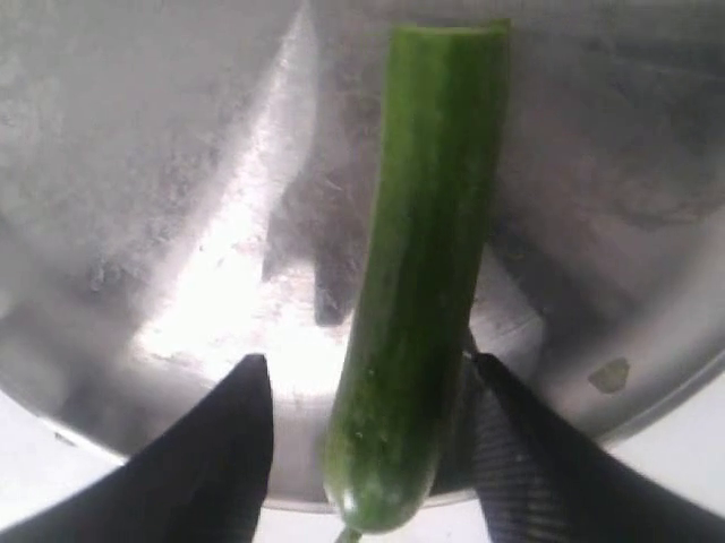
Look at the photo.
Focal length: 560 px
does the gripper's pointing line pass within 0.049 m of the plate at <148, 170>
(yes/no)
no
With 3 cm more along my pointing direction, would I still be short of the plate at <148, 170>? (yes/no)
yes
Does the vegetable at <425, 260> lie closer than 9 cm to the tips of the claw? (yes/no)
yes
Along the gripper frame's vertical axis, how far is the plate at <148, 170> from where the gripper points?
0.038 m up
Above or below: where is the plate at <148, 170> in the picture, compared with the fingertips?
above
